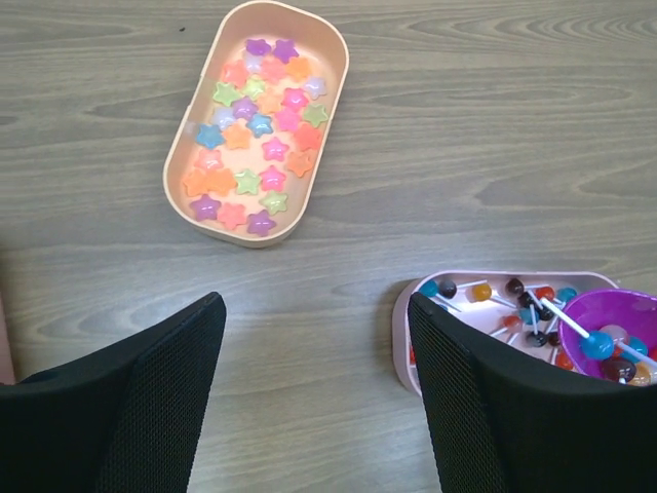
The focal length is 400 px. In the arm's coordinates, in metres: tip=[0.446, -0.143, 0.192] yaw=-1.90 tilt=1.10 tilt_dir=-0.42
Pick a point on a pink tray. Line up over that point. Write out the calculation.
Pink tray: at (485, 315)
Going straight down, the gripper lands at: (286, 321)
Offset right in the image ≈ 0.168 m
Offset up in the image ≈ 0.004 m
Image right, in the arm's axes = (cos(yaw), sin(yaw)) = (cos(-1.90), sin(-1.90)) = (-0.323, -0.946)
Image up, in the arm's axes = (-sin(yaw), cos(yaw)) = (0.946, -0.323)
Move = offset right · image right + offset up · image up = 0.168 · (-0.323, -0.946) + 0.004 · (0.946, -0.323) = (-0.050, -0.160) m
Target = tip + move = (0.446, -0.143) + (-0.050, -0.160) = (0.396, -0.303) m
Distance to move = √((-0.050)² + (-0.160)²) = 0.168 m
Lined up before moving (within 0.02 m)? 0.168 ≥ 0.02, so no
